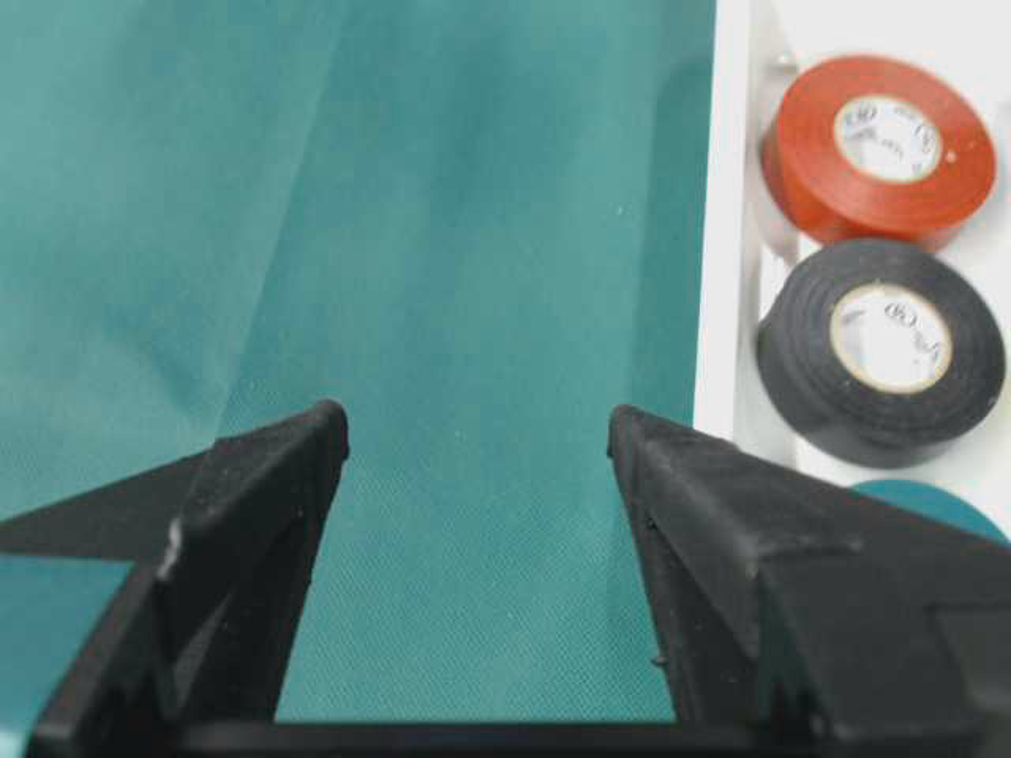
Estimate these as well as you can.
The teal tape at (x=921, y=498) lies at roughly 28.3cm from the camera.
The depth of the red-orange tape at (x=875, y=150) is 35.9cm.
The true width of the red-orange tape at (x=875, y=150) is 7.6cm.
